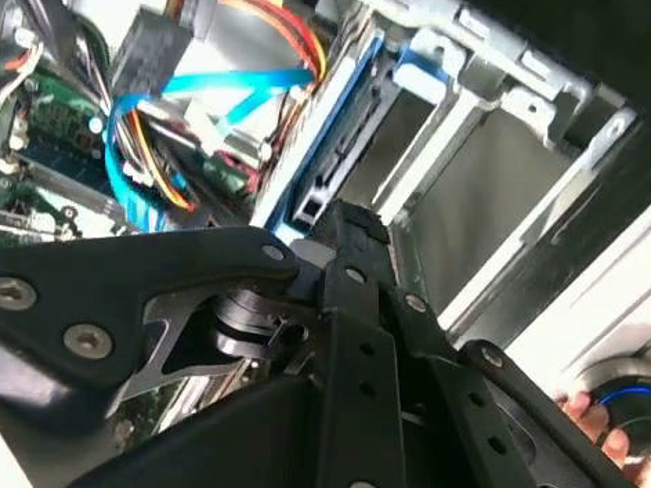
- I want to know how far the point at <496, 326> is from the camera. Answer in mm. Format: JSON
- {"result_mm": 202}
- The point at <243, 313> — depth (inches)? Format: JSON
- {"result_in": 4}
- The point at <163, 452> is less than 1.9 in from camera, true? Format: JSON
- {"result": false}
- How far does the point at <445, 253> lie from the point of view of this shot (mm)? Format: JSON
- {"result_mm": 291}
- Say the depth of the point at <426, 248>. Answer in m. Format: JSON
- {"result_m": 0.32}
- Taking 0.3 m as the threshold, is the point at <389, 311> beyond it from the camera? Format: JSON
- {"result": false}
